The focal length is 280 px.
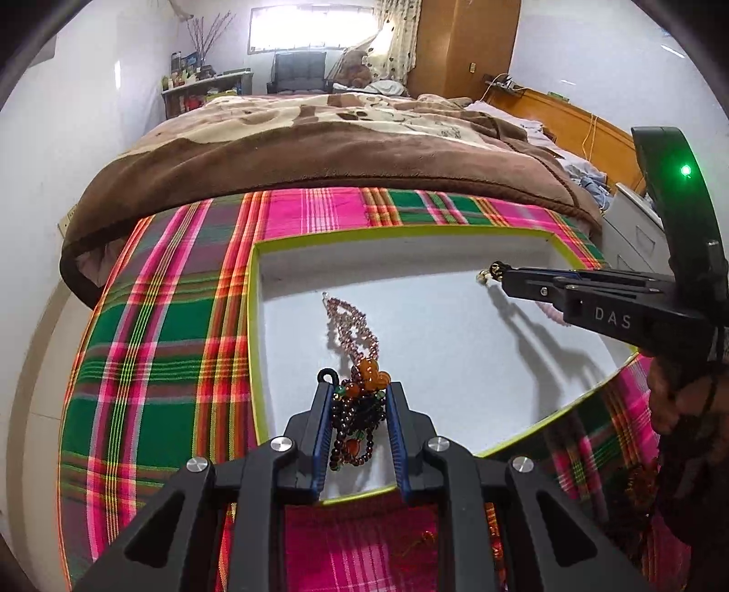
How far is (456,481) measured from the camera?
0.059m

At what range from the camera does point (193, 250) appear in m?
0.205

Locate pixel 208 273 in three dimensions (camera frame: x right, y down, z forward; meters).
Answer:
(-0.116, -0.035, 0.190)

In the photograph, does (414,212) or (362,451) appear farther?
(414,212)

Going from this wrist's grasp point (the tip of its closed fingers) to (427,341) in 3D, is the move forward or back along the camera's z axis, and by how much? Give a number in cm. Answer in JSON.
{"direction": "forward", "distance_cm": 3.8}

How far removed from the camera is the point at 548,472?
0.117 meters

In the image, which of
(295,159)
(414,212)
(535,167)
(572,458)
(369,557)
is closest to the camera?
(369,557)

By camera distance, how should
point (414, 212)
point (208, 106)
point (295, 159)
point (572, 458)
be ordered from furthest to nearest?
point (208, 106)
point (295, 159)
point (414, 212)
point (572, 458)

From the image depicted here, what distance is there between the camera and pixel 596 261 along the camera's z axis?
0.277m

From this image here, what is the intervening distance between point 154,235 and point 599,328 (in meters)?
0.342

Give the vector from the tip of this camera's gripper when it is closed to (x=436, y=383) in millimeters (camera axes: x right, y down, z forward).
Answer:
(42, 2, 20)

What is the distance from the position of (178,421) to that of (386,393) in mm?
111

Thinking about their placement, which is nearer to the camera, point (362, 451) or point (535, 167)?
point (362, 451)

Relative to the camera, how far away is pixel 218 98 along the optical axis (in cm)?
107.2

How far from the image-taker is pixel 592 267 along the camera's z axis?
26.5 cm

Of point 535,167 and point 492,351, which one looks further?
point 535,167

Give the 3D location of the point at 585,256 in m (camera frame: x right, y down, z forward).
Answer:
(0.299, -0.082, 0.277)

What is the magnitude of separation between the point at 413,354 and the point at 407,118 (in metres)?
1.027

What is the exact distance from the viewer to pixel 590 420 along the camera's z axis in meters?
0.138

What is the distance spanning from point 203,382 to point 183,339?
1.43 inches

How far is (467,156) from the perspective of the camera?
636mm

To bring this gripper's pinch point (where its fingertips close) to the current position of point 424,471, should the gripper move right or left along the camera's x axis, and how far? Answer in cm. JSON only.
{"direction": "right", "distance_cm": 1.8}

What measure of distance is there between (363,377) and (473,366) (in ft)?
0.253

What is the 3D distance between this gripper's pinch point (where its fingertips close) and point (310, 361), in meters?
0.037

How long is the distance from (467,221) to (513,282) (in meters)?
0.128

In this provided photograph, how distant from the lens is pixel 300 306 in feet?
0.582

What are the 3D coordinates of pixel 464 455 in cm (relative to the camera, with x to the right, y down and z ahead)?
(2.9, 3.9, 6.9)
